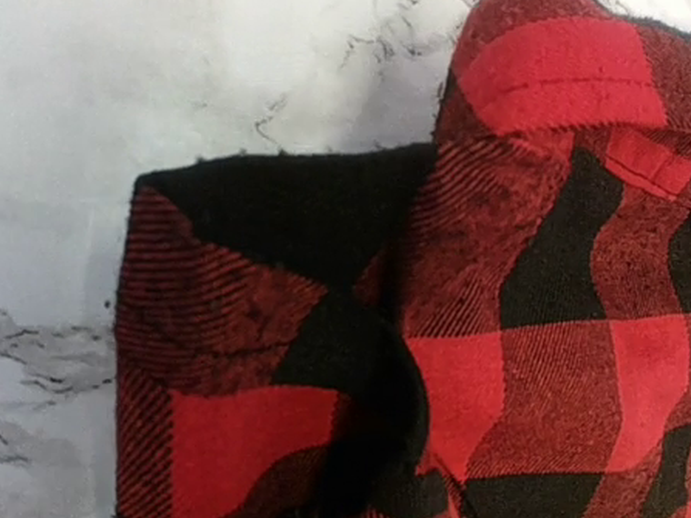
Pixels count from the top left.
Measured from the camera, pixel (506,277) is 4.3 in away.
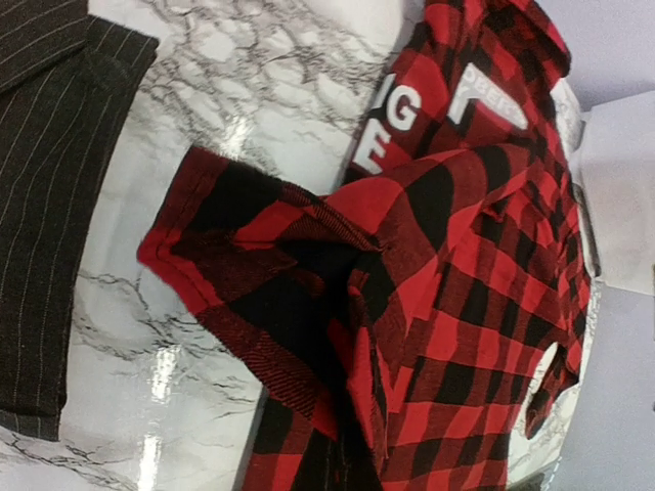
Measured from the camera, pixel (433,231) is 7.0 in away.
